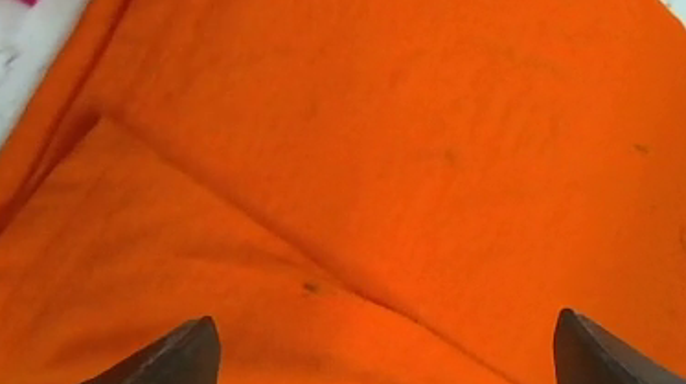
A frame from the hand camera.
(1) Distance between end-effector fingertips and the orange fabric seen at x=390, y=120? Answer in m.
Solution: Approx. 0.196m.
